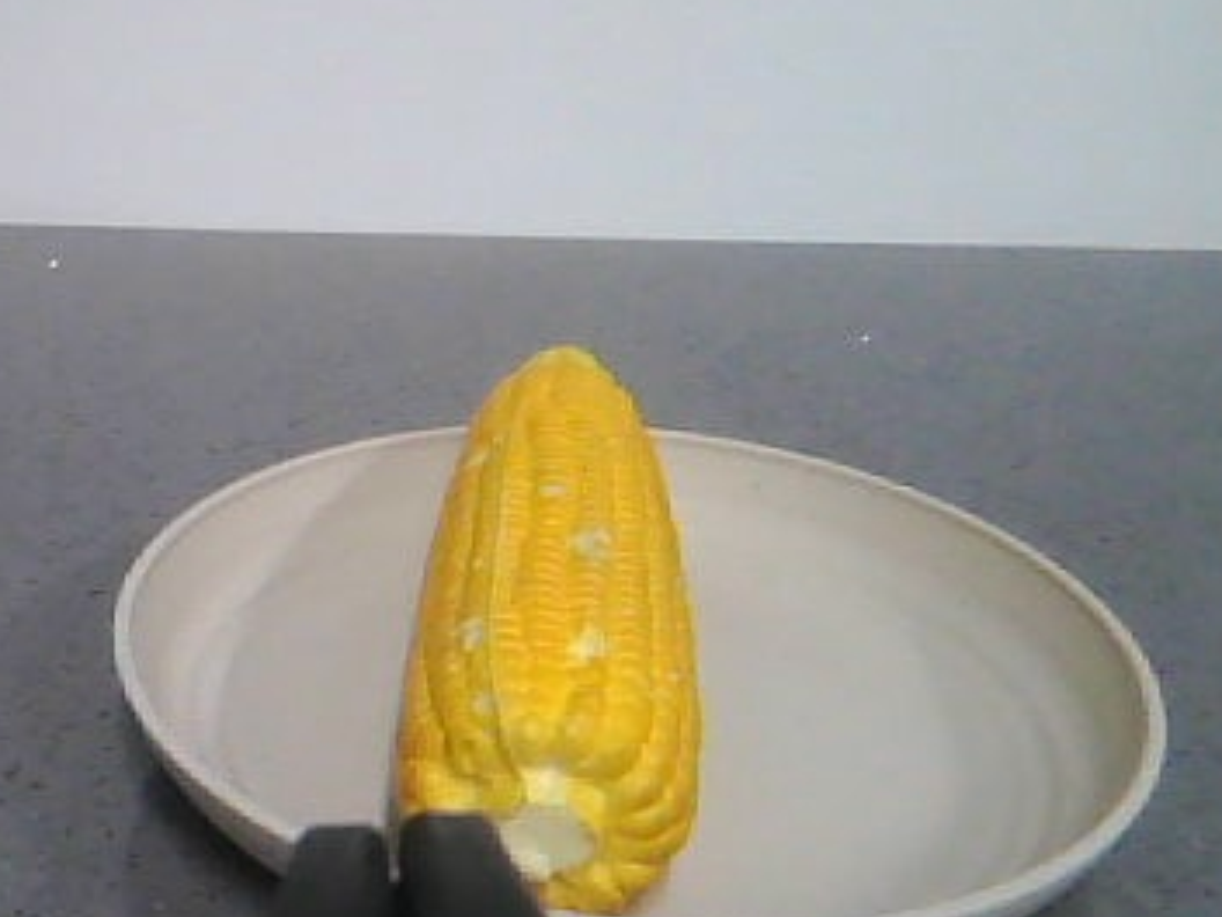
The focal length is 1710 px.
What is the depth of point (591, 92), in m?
0.650
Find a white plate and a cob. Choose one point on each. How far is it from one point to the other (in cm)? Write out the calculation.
White plate: at (932, 713), depth: about 33.9 cm
Cob: at (553, 724), depth: about 26.8 cm
Gap in the image plane: about 8.2 cm
Depth gap = 33.9 - 26.8 = 7.1 cm
Distance = sqrt(gap in the image plane^2 + depth gap^2) = sqrt(8.2^2 + 7.1^2) = 10.8 cm
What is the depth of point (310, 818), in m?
0.300
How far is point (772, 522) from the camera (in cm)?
40.3
